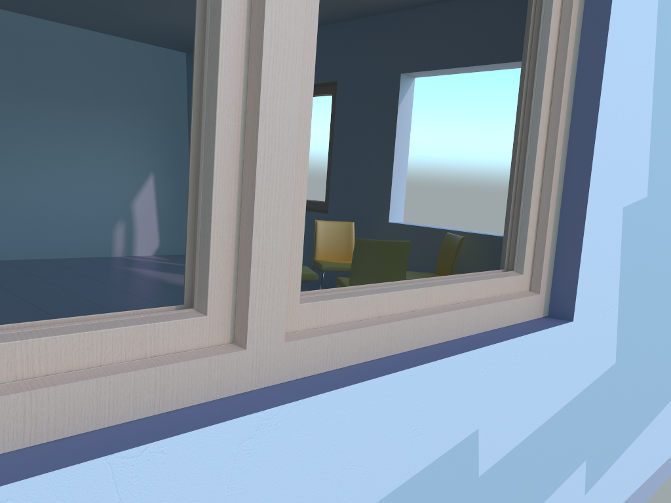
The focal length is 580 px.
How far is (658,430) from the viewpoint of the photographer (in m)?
2.19

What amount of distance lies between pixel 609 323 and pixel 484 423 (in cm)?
67

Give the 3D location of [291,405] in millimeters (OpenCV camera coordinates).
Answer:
(-60, 211, 799)

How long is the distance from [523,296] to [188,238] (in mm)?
902

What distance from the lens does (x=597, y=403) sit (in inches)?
65.9

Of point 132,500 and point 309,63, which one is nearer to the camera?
point 132,500

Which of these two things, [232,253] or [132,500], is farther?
[232,253]

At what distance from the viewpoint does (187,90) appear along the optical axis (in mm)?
7276

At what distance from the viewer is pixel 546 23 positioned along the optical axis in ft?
4.51

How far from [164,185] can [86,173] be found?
37.2 inches

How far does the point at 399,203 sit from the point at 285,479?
4.44 metres

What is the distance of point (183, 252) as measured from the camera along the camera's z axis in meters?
7.25

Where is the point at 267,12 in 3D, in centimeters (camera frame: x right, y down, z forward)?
(-9, -31, 77)

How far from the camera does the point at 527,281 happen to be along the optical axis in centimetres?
146

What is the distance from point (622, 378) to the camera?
1.81 meters

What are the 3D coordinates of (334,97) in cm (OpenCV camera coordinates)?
(-1, -148, 556)

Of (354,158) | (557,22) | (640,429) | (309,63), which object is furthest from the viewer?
(354,158)

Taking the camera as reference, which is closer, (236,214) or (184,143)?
(236,214)

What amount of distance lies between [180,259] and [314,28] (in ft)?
20.6

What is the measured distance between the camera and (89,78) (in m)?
6.42

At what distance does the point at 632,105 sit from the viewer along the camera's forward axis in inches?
61.3

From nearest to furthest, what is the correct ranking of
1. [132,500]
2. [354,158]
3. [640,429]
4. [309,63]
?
[132,500] < [309,63] < [640,429] < [354,158]

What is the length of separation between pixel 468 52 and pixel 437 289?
3744 millimetres
